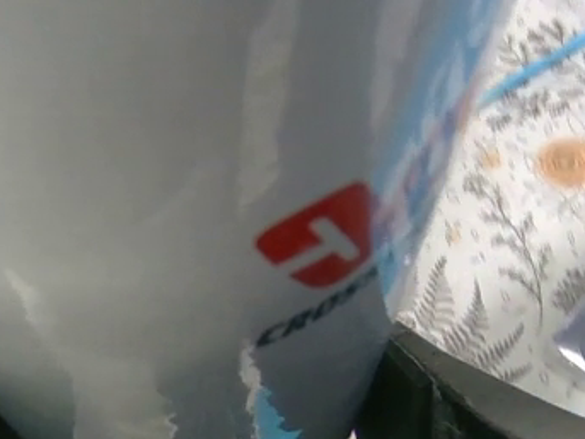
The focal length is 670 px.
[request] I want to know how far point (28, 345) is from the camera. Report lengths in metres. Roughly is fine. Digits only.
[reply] 0.07
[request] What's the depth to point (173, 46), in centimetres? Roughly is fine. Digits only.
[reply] 5
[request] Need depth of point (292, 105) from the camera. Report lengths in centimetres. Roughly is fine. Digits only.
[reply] 6
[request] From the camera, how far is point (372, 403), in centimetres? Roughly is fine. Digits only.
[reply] 12
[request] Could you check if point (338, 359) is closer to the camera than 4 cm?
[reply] no
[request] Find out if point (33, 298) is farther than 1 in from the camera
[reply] yes
